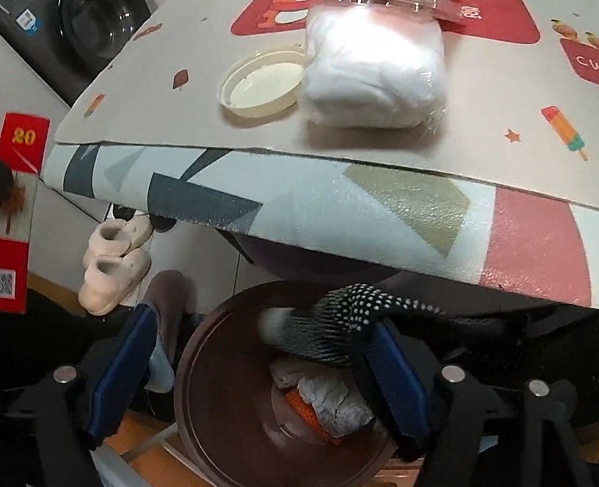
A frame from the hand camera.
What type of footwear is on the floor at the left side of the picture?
Cream-coloured clogs
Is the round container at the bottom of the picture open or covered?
Open
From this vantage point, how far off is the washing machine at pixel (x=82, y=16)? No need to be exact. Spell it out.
Seventy-eight centimetres
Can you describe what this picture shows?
A patterned tabletop holds a plastic-wrapped white package and a round lid, while below it a blurry black-and-white dotted item is over an open brown bin, with pale clogs on the floor nearby.
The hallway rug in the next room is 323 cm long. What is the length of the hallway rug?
323 cm
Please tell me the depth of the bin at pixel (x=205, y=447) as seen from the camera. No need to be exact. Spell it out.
Thirty-one centimetres
